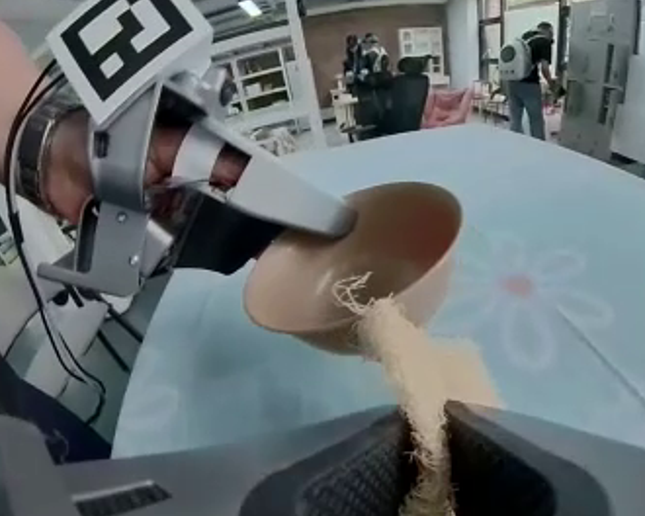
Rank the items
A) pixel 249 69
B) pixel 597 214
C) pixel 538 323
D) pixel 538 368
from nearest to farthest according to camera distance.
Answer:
pixel 538 368 → pixel 538 323 → pixel 597 214 → pixel 249 69

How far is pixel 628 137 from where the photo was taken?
1.644 meters

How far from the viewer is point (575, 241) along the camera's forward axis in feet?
0.702

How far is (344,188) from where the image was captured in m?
0.476

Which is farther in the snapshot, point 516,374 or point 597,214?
point 597,214

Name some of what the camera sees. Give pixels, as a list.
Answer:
- tan scrubber (413,380)

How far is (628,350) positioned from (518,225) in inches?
7.05

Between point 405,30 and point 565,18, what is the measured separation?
2819 millimetres

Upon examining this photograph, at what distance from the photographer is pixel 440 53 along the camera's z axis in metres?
4.520

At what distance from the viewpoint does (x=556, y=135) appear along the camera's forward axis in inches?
109.31

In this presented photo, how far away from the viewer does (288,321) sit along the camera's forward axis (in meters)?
0.154

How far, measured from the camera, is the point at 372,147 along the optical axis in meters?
0.641

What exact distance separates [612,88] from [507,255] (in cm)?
336.4

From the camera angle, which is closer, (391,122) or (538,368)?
(538,368)

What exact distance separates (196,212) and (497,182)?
1.209ft

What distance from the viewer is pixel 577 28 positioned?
1.851 metres

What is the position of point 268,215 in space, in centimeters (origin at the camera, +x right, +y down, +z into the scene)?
(-3.0, -2.3, 16.9)

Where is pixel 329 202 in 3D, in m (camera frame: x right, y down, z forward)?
(0.003, -0.033, 0.178)
